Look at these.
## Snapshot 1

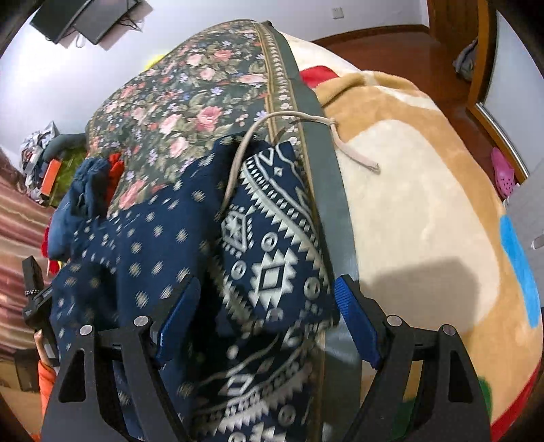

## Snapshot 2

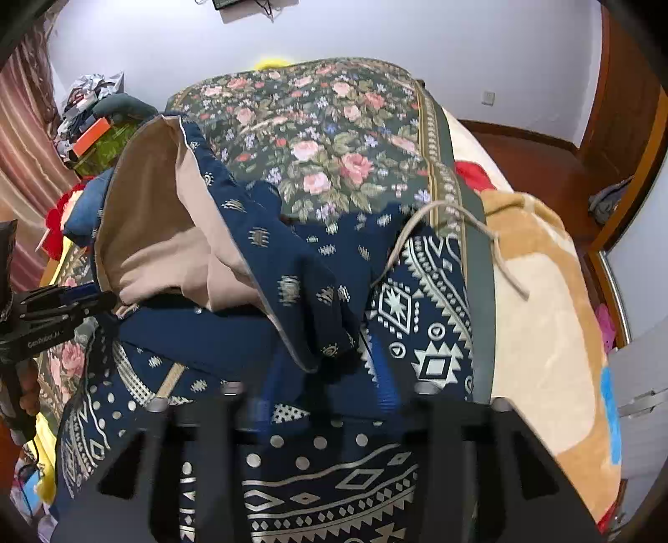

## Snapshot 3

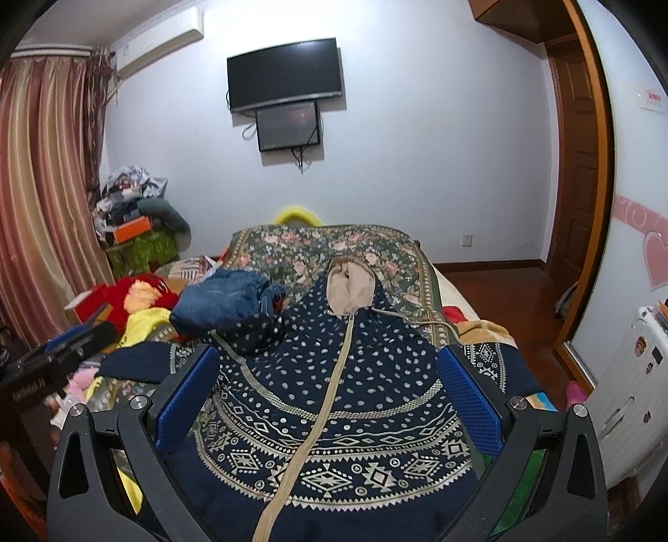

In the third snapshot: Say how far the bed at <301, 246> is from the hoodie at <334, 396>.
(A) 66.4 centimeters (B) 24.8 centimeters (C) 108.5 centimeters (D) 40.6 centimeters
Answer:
A
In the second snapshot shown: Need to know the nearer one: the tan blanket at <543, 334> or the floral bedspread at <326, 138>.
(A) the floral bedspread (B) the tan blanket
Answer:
B
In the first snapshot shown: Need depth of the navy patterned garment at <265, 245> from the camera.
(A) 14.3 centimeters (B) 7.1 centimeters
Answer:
A
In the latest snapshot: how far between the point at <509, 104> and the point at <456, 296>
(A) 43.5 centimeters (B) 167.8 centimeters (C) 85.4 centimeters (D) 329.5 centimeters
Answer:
B
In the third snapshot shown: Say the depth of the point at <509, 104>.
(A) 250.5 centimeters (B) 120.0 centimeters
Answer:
B
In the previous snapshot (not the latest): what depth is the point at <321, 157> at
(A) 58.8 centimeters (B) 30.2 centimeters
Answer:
B
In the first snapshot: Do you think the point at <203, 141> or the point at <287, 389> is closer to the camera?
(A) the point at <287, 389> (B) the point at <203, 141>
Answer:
A
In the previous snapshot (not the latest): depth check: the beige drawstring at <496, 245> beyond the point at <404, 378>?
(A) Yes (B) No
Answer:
A
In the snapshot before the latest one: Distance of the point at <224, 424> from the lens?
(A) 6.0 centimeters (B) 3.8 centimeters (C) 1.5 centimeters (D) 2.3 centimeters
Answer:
A
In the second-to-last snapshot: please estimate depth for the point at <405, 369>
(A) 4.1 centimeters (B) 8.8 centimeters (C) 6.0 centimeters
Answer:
B
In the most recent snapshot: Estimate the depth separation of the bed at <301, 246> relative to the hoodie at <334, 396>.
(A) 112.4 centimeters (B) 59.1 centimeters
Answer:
B
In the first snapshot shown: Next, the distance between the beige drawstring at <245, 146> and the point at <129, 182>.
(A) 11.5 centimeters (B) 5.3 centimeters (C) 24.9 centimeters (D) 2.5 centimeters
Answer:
C
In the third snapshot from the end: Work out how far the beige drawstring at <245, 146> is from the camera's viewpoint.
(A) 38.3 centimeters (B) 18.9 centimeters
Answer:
B
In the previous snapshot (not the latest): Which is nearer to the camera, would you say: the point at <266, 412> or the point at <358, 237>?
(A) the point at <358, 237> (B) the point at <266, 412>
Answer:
B
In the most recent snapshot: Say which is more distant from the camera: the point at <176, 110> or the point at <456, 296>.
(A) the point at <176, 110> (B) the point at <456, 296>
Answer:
A
